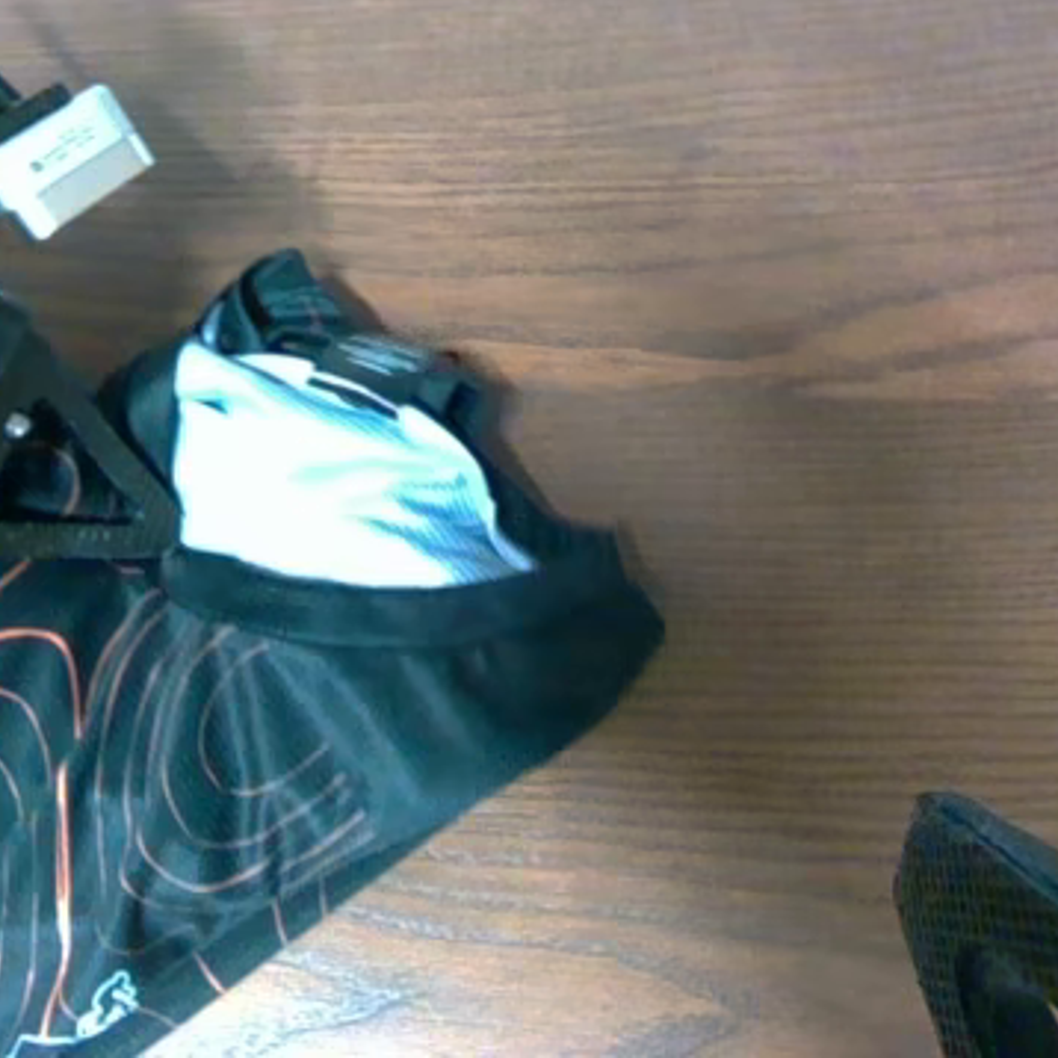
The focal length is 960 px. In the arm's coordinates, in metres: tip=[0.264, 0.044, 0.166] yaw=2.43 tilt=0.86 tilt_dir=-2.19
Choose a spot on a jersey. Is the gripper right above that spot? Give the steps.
Jersey: at (196, 728)
Spot straight below the gripper: (493, 925)
Gap right in the picture: about -0.081 m
Gap up in the picture: about 0.051 m
Picture right, in the arm's axes = (cos(yaw), sin(yaw)) = (cos(2.43), sin(2.43)) = (-0.757, 0.653)
Picture up, in the arm's axes = (-sin(yaw), cos(yaw)) = (-0.653, -0.757)
Move = gap right * picture right + gap up * picture up = -0.081 * (-0.757, 0.653) + 0.051 * (-0.653, -0.757) = (0.028, -0.091) m
Goal = tip + move = (0.264, 0.044) + (0.028, -0.091) = (0.292, -0.047) m
Length of the move = sqrt(0.028^2 + (-0.091)^2) = 0.095 m
Lined up (within 0.02 m)? 0.095 >= 0.02, so no
